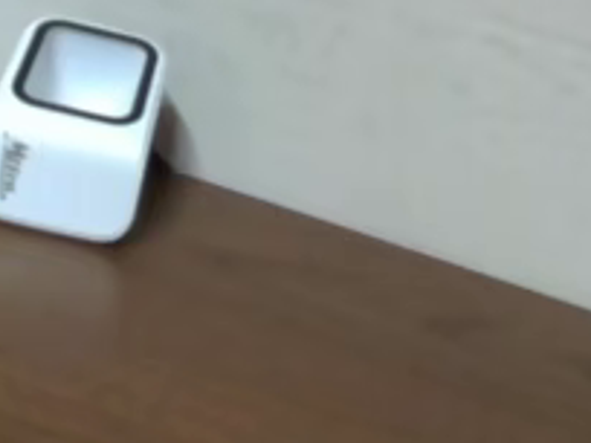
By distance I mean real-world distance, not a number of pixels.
pixel (383, 227) distance from pixel (36, 131): 0.24 m.
more distant: pixel (380, 267) or pixel (36, 131): Pixel (380, 267).
pixel (395, 290) depth: 0.55 m.
pixel (236, 415) depth from viewpoint: 0.40 m.
pixel (360, 198) distance from viewpoint: 0.61 m.
pixel (152, 421) z-depth: 0.38 m.
pixel (383, 227) depth from viewpoint: 0.61 m.
